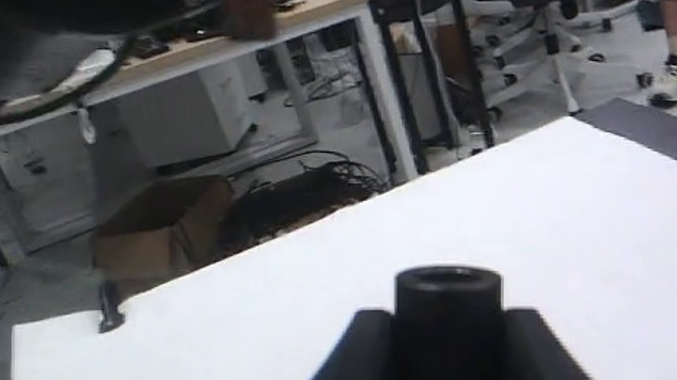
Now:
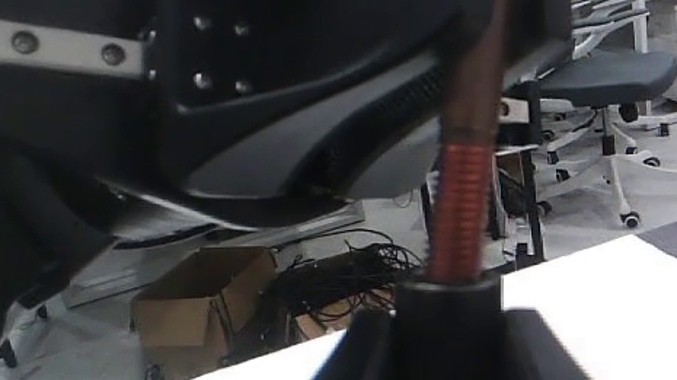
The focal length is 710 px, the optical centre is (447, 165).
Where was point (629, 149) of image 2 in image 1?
[574, 47]
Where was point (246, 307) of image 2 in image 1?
[206, 235]
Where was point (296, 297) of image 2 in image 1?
[257, 220]
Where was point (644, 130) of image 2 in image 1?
[586, 27]
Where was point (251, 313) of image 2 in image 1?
[212, 240]
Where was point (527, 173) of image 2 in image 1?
[474, 79]
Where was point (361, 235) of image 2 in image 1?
[316, 156]
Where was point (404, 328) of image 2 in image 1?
on the gripper
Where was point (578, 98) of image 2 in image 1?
out of view
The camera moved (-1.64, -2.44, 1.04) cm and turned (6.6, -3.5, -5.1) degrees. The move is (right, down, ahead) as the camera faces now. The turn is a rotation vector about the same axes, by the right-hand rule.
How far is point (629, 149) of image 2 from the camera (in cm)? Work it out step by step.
Same point in image 1: (574, 47)
Lens distortion: small
Without the rotation = (574, 47) rotated by (-6.6, 3.5, 5.1) degrees = (624, 142)
Shift in y = 142 - 149 = -7 px, too small to triangulate
Estimated depth ≈ 287.8 cm
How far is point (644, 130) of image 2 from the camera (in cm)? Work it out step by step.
Same point in image 1: (586, 27)
Lens distortion: small
Without the rotation = (586, 27) rotated by (-6.6, 3.5, 5.1) degrees = (637, 124)
Shift in x = 637 - 644 = -7 px, too small to triangulate
Estimated depth ≈ 333.9 cm
